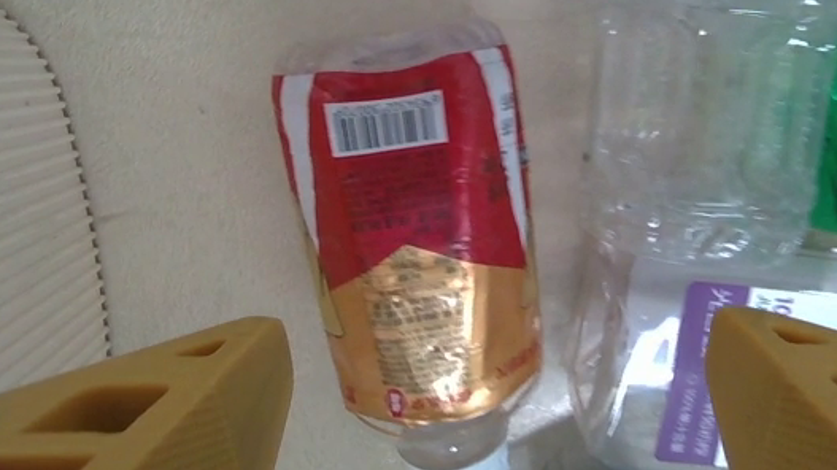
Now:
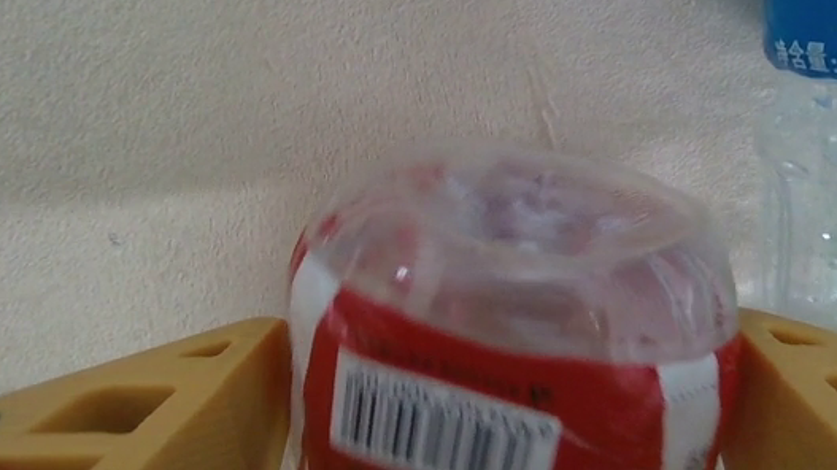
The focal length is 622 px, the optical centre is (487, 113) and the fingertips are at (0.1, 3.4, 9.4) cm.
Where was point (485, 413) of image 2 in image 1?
[406, 104]
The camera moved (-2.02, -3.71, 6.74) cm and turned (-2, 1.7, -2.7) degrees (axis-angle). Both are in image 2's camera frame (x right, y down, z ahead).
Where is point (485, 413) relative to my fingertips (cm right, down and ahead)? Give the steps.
In image 1: (406, 104)
Lens distortion: small
Corrected for the turn = (406, 104) rotated by (2, -1.7, 2.7) degrees = (388, 78)
Disparity in y = 78 - 413 = -335 px
Pixels from centre = 78 - 113 = -35 px
Depth = (focal length × move down - pixels from centre × move ahead) / disparity = (622 × (-3.71) - (-35) × 6.74) / (-335) = (-2307.62 - (-235.9)) / (-335) = -2071.72 / (-335) = 6.2 cm
Right of the camera = (x - centre x) × depth / focal length = (485 - 487) × 6.2 / 622 = 0.0 cm
Down from the camera = (y - centre y) × depth / focal length = (413 - 113) × 6.2 / 622 = 3.0 cm
Offset = (right, down, depth) - fingertips = (0.0, 3.0, 6.2) - (0.1, 3.4, 9.4) = (-0.1, -0.4, -3.2) cm
Between the fingers? maybe
